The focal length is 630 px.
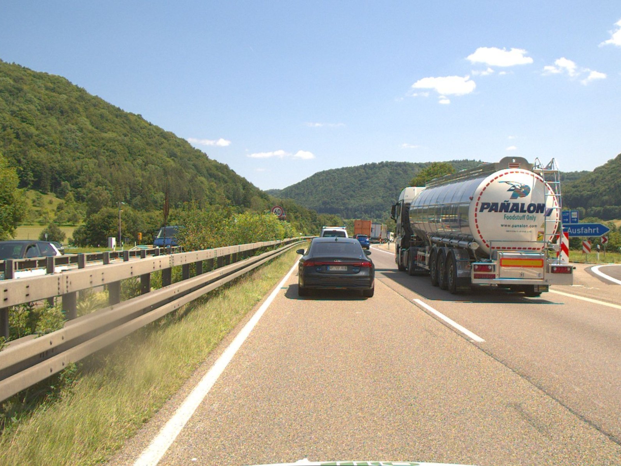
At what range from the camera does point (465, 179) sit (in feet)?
57.9

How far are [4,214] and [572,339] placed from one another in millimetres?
51140

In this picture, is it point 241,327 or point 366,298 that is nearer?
point 241,327

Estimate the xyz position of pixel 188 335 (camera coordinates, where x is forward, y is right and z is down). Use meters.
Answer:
(7.97, -1.53, 1.23)

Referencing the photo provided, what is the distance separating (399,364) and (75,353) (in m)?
3.70

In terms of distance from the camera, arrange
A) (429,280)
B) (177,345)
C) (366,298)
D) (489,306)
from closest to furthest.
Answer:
1. (177,345)
2. (489,306)
3. (366,298)
4. (429,280)

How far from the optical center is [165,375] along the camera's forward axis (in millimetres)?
6365

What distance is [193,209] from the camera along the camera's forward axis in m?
21.9

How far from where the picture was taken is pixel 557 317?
11.7 meters

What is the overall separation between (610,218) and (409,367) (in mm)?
44139

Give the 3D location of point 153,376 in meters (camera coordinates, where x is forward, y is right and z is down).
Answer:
(6.14, -1.51, 1.32)

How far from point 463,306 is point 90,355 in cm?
953

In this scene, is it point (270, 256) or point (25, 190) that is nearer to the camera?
point (270, 256)

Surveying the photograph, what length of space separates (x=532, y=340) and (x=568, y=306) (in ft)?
17.1

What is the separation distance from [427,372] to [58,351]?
3853mm

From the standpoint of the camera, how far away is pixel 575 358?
771 cm

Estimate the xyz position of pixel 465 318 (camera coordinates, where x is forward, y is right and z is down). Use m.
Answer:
(11.39, 2.84, 1.50)

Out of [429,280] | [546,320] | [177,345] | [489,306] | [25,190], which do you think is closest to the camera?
[177,345]

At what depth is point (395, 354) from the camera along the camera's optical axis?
25.8ft

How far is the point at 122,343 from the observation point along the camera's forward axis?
6678 mm

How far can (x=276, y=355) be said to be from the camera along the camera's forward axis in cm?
787

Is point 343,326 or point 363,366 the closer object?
point 363,366

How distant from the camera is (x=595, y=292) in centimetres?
1686
